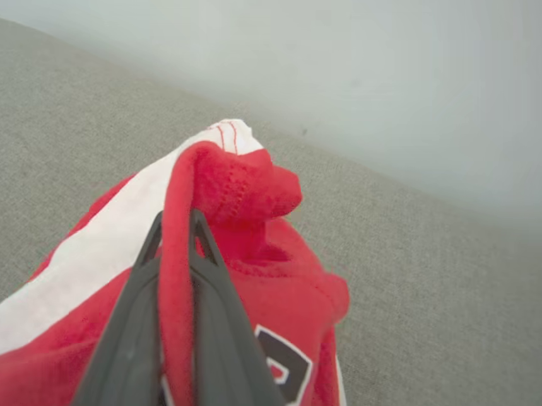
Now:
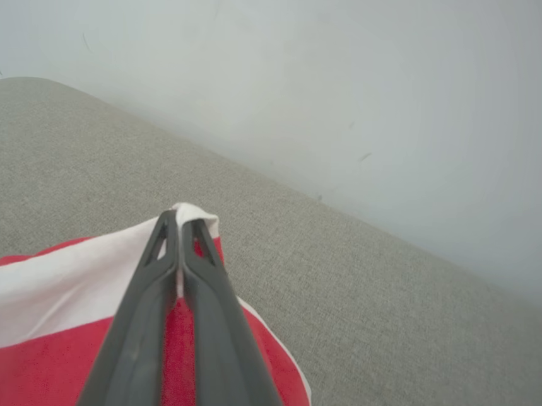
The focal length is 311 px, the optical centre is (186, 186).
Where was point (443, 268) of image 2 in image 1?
[442, 213]
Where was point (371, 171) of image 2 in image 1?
[364, 98]
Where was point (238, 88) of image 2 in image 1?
[207, 4]
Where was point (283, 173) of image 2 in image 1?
[265, 105]
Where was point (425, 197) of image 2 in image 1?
[423, 125]
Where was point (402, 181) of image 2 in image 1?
[398, 109]
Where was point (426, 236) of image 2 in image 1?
[420, 167]
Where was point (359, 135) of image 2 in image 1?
[352, 57]
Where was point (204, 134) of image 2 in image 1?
[173, 65]
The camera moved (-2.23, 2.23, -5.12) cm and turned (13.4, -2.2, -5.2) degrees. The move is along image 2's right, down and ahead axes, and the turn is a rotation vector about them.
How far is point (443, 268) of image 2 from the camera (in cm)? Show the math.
Match in image 1: (442, 213)
Lens distortion: too large to triangulate
Depth ≈ 27.9 cm
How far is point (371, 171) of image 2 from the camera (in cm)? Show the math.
Match in image 1: (364, 98)
Lens distortion: small
Corrected for the turn = (364, 98) rotated by (-13.4, 2.2, 5.2) degrees = (378, 188)
Disparity in y = 188 − 171 = 17 px
Pixels from centre = 188 − 186 = 2 px
Depth = (focal length × move down − pixels from centre × move ahead) / disparity = (311 × 2.23 − 2 × (-5.12)) / 17 = (693.53 − (-10.24)) / 17 = 703.77 / 17 = 41.4 cm
